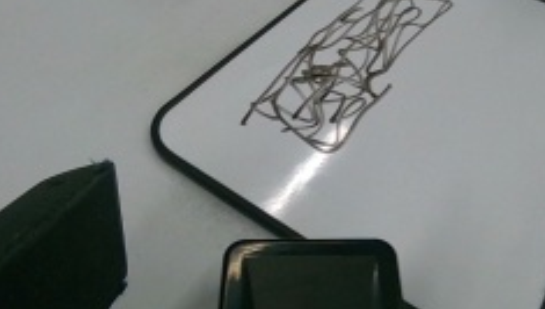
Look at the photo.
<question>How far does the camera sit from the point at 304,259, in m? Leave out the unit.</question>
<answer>0.14</answer>
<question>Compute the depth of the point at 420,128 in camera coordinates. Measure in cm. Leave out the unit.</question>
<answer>21</answer>
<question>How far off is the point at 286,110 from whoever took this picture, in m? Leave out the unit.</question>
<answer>0.21</answer>
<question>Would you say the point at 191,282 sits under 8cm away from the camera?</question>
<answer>no</answer>
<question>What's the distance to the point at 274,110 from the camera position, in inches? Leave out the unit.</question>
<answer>8</answer>
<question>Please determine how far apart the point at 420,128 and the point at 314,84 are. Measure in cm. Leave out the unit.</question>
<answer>5</answer>
